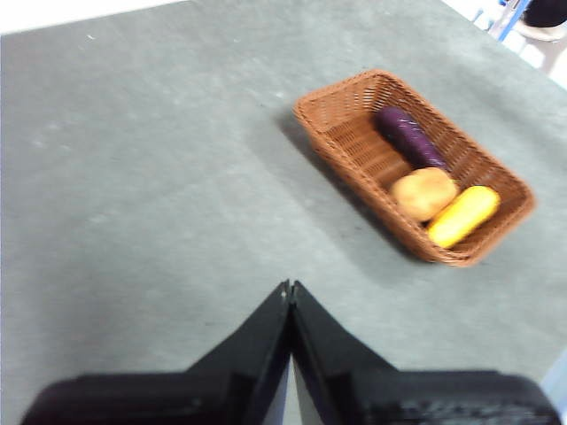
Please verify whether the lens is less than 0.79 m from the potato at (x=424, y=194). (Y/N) Y
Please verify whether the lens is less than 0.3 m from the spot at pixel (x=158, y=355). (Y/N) N
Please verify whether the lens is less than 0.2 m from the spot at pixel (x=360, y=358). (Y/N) Y
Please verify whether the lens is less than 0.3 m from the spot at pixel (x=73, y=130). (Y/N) N
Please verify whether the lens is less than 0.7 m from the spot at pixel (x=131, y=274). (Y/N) Y
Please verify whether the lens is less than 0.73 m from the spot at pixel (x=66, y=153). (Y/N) Y
